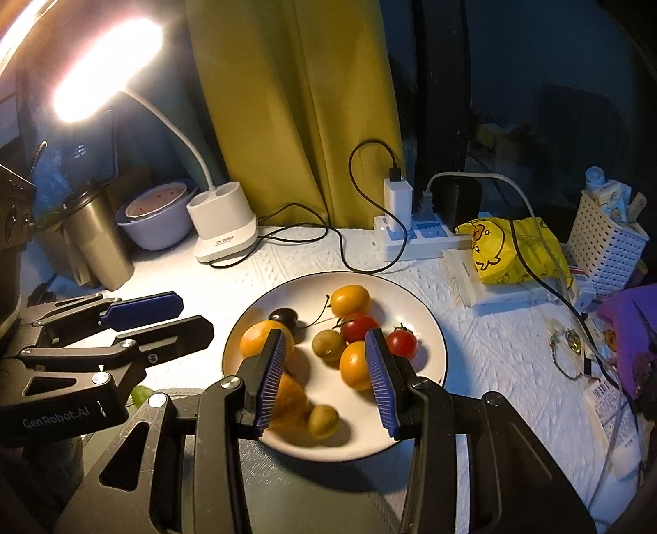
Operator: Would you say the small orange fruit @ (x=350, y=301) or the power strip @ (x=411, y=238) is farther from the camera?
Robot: The power strip.
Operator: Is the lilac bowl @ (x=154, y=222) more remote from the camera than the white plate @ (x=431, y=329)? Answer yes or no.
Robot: Yes.
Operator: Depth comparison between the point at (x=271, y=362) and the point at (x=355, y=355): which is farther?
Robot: The point at (x=355, y=355).
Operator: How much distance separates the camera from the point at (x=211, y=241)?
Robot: 34.9cm.
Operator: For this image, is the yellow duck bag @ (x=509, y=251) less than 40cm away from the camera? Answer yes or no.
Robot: Yes.
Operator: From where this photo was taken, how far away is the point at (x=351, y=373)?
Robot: 16.5cm.
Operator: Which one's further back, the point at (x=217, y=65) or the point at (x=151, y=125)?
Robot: The point at (x=151, y=125).
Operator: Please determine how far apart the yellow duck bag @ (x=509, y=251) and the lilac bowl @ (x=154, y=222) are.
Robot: 44.6cm.
